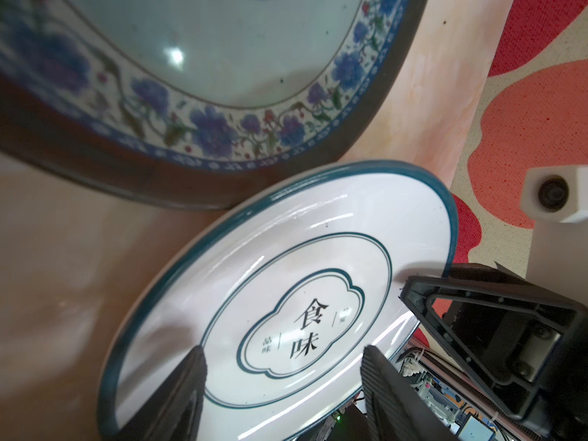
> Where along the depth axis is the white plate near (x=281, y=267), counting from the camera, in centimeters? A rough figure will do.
~11 cm
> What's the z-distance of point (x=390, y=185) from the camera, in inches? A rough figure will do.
~4 in
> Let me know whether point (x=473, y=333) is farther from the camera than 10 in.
no
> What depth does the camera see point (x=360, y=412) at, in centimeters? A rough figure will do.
~30 cm
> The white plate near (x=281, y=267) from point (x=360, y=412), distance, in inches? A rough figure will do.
~11 in
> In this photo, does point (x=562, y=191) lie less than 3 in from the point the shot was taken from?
no
